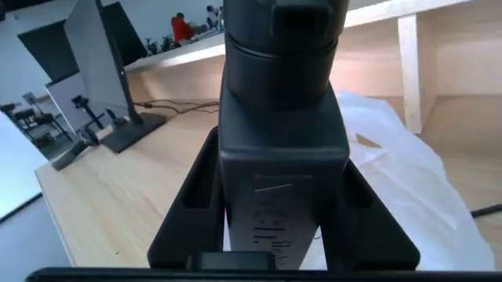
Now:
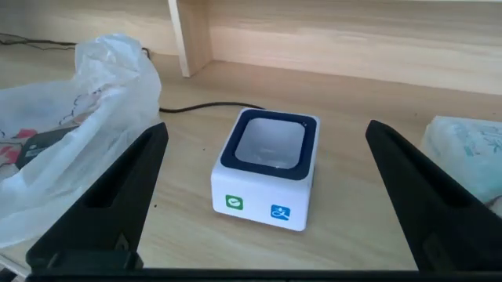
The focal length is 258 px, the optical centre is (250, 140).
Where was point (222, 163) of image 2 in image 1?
out of view
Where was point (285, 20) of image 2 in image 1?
out of view
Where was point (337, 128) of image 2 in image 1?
out of view
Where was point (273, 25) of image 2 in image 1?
out of view
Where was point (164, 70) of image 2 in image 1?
hidden
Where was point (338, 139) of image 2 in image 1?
out of view
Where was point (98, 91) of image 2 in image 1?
hidden
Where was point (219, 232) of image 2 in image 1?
out of view
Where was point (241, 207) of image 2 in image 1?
out of view
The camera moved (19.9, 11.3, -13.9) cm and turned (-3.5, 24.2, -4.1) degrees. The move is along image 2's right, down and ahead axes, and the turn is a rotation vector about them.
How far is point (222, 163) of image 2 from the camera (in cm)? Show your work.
Match in image 1: out of view, so can't triangulate
Depth ~ 24.4 cm
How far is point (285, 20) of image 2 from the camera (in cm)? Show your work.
Match in image 1: out of view, so can't triangulate
Depth ~ 50.1 cm
